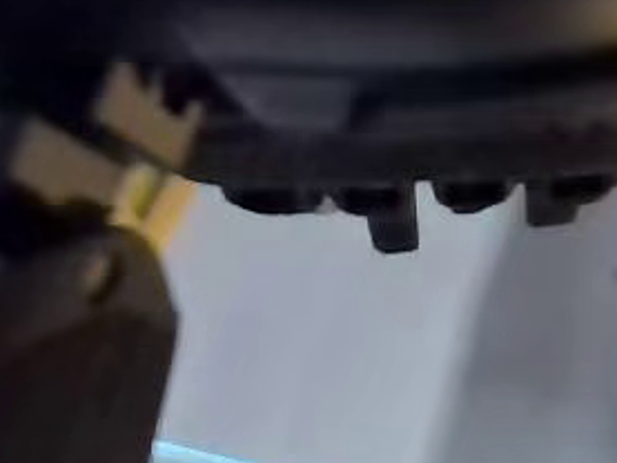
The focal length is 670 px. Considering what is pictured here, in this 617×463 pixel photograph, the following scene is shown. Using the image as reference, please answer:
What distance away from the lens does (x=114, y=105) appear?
0.056 meters

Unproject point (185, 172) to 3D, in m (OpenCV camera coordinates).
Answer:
(-0.012, -0.005, 0.068)

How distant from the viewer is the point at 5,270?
0.169 ft

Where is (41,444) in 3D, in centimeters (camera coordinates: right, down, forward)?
(-2.2, 1.8, 5.7)

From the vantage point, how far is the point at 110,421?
64mm

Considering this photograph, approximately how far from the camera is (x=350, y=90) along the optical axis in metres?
0.057

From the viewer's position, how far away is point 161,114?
58 millimetres

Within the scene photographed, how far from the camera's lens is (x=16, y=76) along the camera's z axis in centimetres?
5.6

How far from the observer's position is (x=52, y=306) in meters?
0.056

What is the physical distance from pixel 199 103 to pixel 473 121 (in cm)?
2.4

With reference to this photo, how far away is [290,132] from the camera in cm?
6.2

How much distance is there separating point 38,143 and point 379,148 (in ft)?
0.095

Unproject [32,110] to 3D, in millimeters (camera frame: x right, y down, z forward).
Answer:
(-21, -9, 54)

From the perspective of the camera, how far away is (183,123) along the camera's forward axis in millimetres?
60
